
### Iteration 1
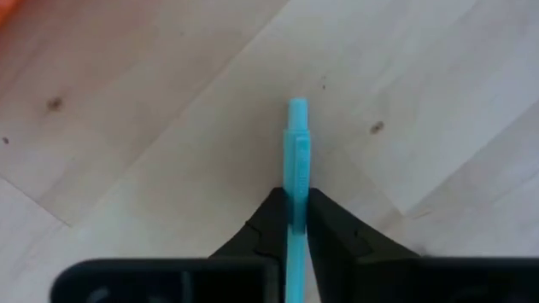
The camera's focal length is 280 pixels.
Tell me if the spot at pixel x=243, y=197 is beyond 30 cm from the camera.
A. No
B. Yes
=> A
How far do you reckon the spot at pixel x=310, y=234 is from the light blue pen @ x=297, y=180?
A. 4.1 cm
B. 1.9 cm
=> B

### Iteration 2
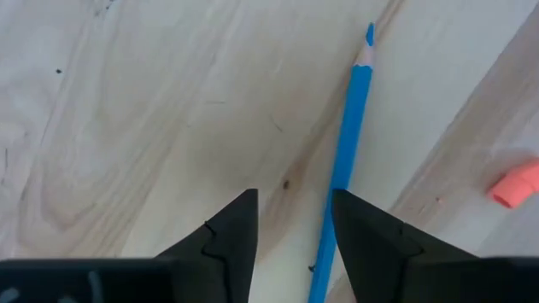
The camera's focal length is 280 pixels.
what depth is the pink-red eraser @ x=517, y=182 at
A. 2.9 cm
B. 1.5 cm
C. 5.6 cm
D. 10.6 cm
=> D
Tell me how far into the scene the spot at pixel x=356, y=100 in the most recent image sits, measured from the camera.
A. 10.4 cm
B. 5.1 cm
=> A
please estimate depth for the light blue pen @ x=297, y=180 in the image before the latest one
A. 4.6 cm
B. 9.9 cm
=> B
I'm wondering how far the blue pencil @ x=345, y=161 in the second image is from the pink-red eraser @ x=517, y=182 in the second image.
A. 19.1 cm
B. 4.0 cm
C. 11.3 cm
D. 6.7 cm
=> D
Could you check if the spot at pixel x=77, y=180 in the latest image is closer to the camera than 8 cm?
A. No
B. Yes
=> A
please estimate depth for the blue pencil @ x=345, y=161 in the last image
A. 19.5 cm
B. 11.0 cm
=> B
